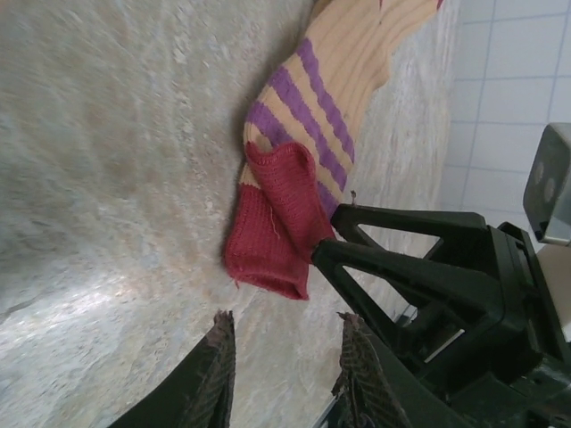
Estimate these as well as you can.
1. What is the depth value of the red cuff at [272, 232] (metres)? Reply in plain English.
Relative to the camera, the red cuff at [272, 232] sits at a depth of 0.176m.
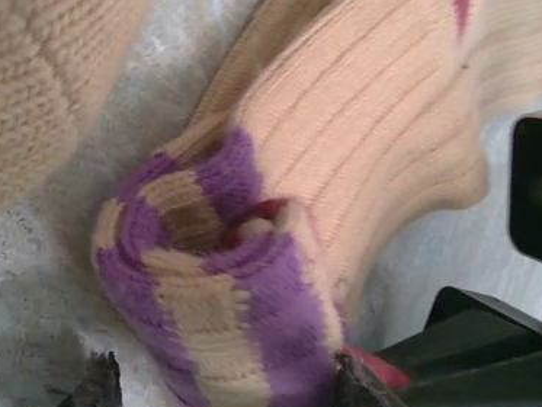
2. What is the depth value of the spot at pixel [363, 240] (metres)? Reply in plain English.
Relative to the camera, the spot at pixel [363, 240] sits at a depth of 0.143m.
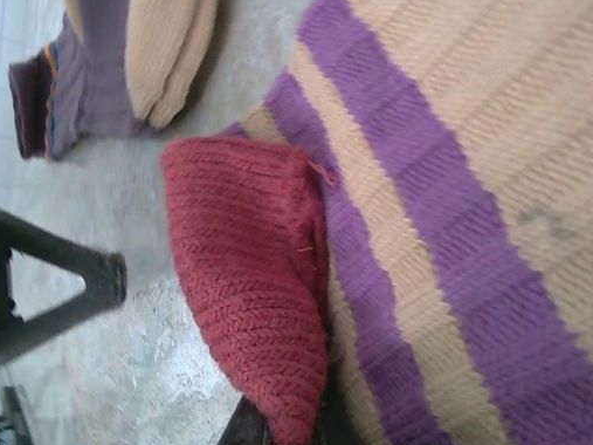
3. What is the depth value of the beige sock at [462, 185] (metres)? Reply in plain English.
Relative to the camera, the beige sock at [462, 185] sits at a depth of 0.077m.
